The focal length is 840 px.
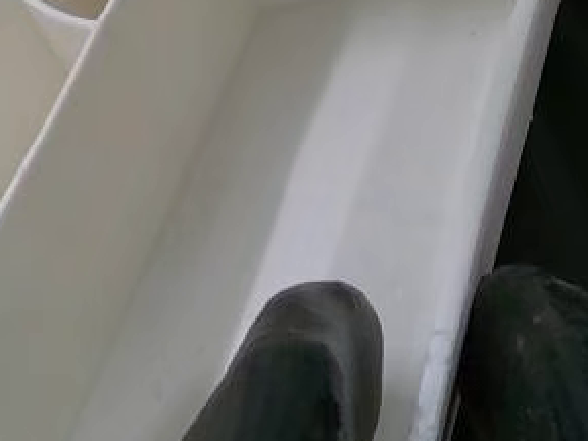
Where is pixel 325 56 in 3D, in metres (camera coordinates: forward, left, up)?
(0.163, -0.006, 0.032)

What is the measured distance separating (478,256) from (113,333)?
0.068 metres

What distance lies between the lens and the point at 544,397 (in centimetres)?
6.8

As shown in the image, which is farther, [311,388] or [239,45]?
[239,45]

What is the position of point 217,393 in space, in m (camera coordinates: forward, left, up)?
(0.073, 0.007, -0.015)

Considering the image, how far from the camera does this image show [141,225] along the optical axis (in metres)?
0.142

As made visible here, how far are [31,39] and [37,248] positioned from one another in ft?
0.196

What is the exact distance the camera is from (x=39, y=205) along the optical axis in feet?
0.381

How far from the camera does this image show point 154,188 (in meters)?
0.145

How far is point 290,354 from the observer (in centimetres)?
7.2

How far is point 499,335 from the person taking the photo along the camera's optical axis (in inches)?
3.12

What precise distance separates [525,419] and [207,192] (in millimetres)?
91

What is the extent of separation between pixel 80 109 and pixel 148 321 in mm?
36

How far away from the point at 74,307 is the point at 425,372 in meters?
0.062

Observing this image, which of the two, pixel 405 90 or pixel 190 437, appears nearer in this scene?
pixel 190 437

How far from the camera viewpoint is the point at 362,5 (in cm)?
16.8

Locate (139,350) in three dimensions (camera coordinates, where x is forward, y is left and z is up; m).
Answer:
(0.133, 0.024, -0.021)

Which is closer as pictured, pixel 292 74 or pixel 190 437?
pixel 190 437

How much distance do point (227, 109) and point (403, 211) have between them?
1.76 inches

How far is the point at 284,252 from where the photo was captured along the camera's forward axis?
139 millimetres

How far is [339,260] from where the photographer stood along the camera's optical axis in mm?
136
